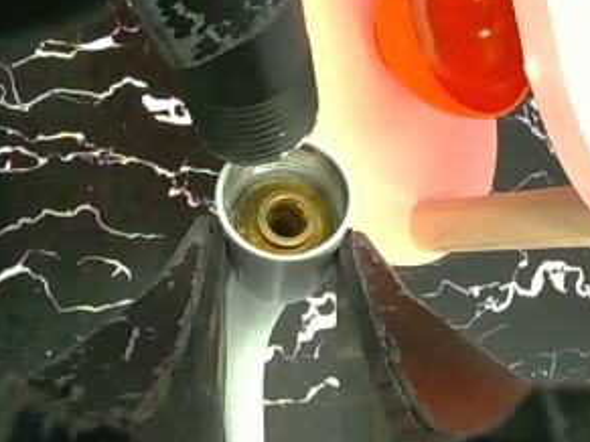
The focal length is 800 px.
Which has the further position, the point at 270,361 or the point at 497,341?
the point at 497,341

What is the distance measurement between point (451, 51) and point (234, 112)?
364 millimetres

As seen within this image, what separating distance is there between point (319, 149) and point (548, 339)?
0.501 metres

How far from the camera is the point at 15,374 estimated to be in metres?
0.348

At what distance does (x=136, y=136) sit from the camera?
0.390 metres

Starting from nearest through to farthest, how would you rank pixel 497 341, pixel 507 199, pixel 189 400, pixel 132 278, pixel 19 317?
pixel 189 400 → pixel 19 317 → pixel 132 278 → pixel 507 199 → pixel 497 341

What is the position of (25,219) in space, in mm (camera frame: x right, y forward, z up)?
(-120, 354, 1)

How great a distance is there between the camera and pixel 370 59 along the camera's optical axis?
17.88 inches

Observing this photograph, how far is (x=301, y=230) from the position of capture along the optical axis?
137mm

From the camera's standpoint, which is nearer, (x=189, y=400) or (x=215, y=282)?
(x=189, y=400)

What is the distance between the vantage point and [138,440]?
4.6 cm

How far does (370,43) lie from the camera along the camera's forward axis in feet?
1.493

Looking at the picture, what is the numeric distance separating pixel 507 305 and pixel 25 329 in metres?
0.339

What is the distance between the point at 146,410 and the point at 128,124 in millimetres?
334

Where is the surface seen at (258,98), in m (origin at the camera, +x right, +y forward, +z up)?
(-0.005, 0.107, 0.017)

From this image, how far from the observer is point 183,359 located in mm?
85

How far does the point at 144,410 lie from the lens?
67mm

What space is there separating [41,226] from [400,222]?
0.202 metres

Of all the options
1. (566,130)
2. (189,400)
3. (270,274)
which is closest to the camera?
(189,400)

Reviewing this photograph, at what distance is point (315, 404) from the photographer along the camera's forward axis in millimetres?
450

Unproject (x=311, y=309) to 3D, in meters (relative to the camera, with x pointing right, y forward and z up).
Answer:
(0.009, 0.452, -0.048)

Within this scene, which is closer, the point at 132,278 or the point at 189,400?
the point at 189,400

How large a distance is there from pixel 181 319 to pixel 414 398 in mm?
35
